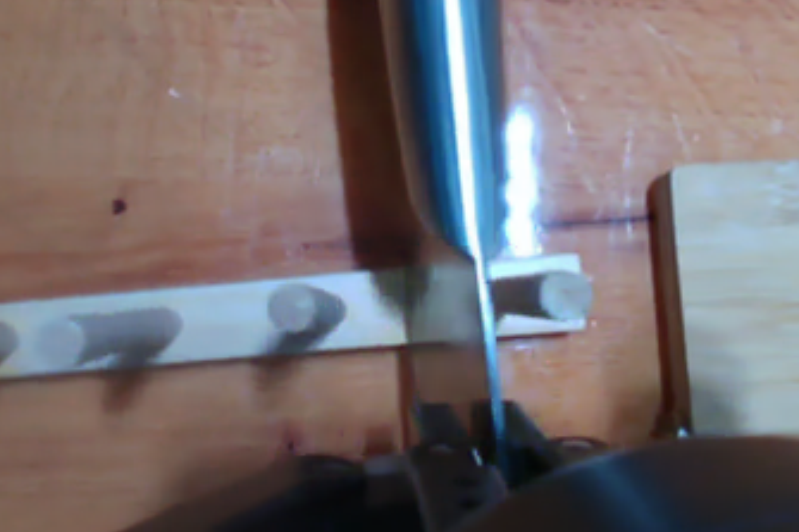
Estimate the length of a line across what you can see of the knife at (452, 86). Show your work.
True size ≈ 2.1 cm
Endpoints: (394, 91), (501, 82)
Size in pixels = √((501 − 394)² + (91 − 82)²) = 107 px
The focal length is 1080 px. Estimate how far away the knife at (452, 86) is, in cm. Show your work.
Depth = focal length × true size ÷ size in pixels = 1080 × 2.1 ÷ 107 = 21.2 cm
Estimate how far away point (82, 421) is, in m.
0.293
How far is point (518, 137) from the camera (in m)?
0.293
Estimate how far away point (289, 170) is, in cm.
29.8
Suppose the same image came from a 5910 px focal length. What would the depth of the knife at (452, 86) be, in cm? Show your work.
Depth = focal length × true size ÷ size in pixels = 5910 × 2.1 ÷ 107 = 116.0 cm
